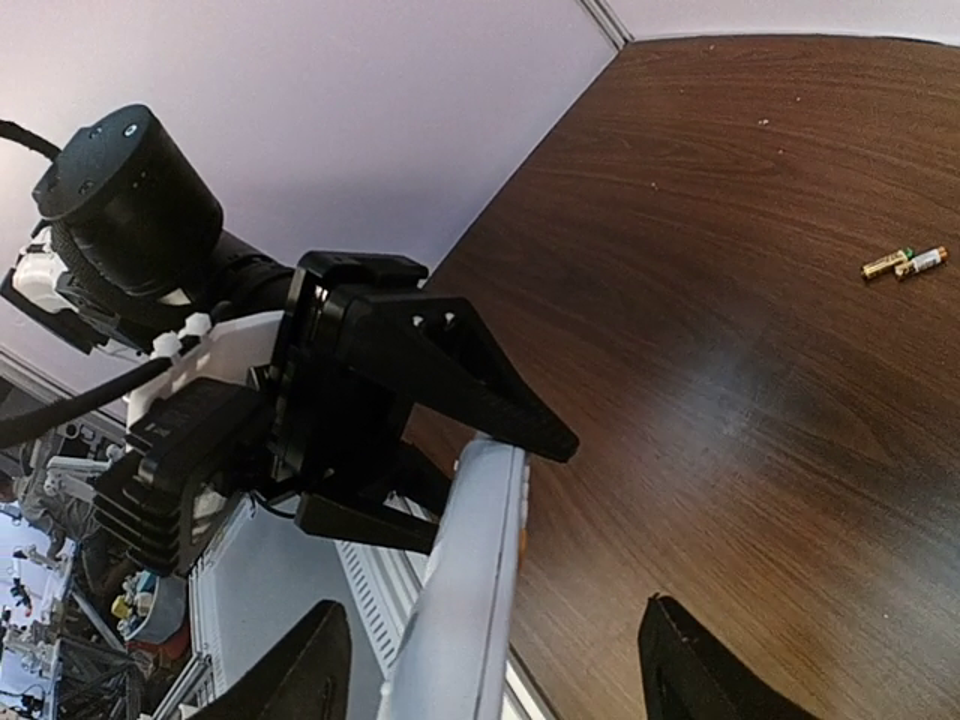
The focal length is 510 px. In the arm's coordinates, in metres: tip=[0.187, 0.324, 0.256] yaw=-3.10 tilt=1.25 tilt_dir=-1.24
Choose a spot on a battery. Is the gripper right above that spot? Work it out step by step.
Battery: at (915, 269)
Going straight down, the gripper lands at: (495, 629)
Error right in the image ≈ 0.190 m
Error up in the image ≈ 0.198 m
Image right, in the arm's axes = (cos(yaw), sin(yaw)) = (cos(-3.10), sin(-3.10)) = (-0.999, -0.042)
Image up, in the arm's axes = (-sin(yaw), cos(yaw)) = (0.042, -0.999)
Move = error right × image right + error up × image up = 0.190 × (-0.999, -0.042) + 0.198 × (0.042, -0.999) = (-0.181, -0.206) m
Target = tip + move = (0.187, 0.324) + (-0.181, -0.206) = (0.006, 0.118) m
Distance to move = √((-0.181)² + (-0.206)²) = 0.274 m
Lined up (within 0.02 m)? 0.274 ≥ 0.02, so no
